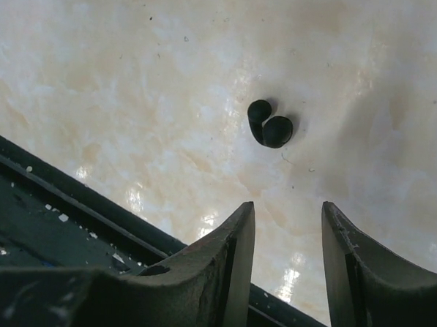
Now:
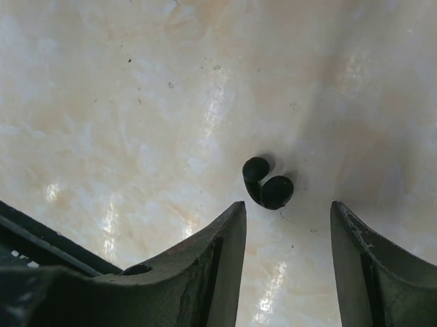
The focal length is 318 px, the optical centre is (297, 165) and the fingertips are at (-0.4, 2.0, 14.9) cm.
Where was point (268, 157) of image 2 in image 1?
[271, 99]
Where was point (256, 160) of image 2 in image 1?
[260, 103]
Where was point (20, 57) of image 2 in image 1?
[57, 22]
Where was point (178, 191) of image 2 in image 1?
[191, 138]
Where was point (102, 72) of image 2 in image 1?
[127, 30]
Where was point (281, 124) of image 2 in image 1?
[282, 69]
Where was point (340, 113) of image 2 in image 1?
[335, 57]
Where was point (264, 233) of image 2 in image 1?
[267, 175]
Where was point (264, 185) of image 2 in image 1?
[266, 125]
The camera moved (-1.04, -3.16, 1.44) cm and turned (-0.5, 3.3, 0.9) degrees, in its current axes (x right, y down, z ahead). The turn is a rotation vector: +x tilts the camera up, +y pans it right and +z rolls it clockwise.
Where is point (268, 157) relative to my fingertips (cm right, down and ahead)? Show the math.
In image 1: (271, 99)
Lens distortion: small
Without the rotation = (271, 99) rotated by (0.5, -3.3, -0.9) degrees = (251, 96)
Shift in y = 96 - 157 = -61 px
Pixels from centre = 96 - 165 = -69 px
Depth = (focal length × move down - pixels from centre × move ahead) / shift = (318 × (-3.16) - (-69) × 1.44) / (-61) = (-1004.88 - (-99.36)) / (-61) = -905.52 / (-61) = 14.8 cm
Right of the camera = (x - centre x) × depth / focal length = (268 - 297) × 14.8 / 318 = -1.3 cm
Down from the camera = (y - centre y) × depth / focal length = (157 - 165) × 14.8 / 318 = -0.4 cm
From the fingertips = (right, down, depth) - fingertips = (-1.3, -0.4, 14.8) - (-0.4, 2.0, 14.9) = (-0.9, -2.4, -0.1) cm
Between the fingers? no
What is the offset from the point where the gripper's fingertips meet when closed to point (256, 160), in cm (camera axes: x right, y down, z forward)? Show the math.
In image 1: (260, 103)
Lens distortion: small
Without the rotation = (260, 103) rotated by (0.5, -3.3, -0.9) degrees = (240, 100)
Shift in y = 100 - 160 = -60 px
Pixels from centre = 100 - 165 = -65 px
Depth = (focal length × move down - pixels from centre × move ahead) / shift = (318 × (-3.16) - (-65) × 1.44) / (-60) = (-1004.88 - (-93.6)) / (-60) = -911.28 / (-60) = 15.2 cm
Right of the camera = (x - centre x) × depth / focal length = (256 - 297) × 15.2 / 318 = -2.0 cm
Down from the camera = (y - centre y) × depth / focal length = (160 - 165) × 15.2 / 318 = -0.2 cm
From the fingertips = (right, down, depth) - fingertips = (-2.0, -0.2, 15.2) - (-0.4, 2.0, 14.9) = (-1.6, -2.2, 0.3) cm
Between the fingers? no
